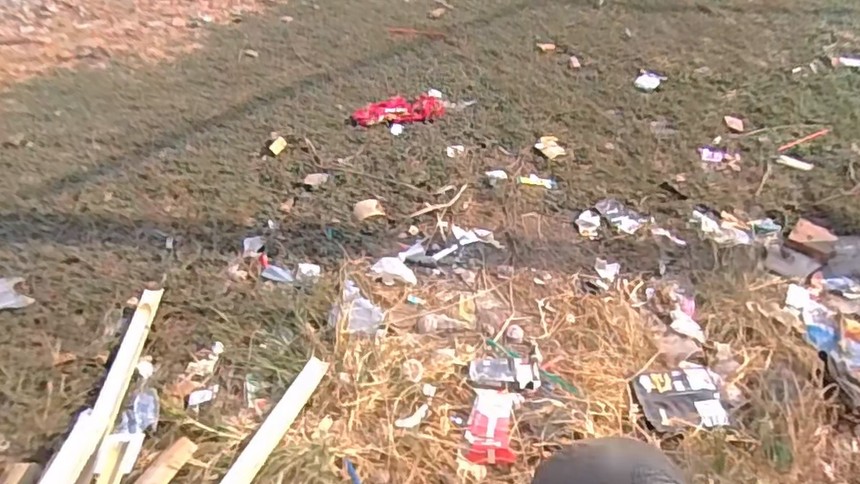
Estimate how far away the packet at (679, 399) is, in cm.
98.7
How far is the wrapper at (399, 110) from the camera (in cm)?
167.2
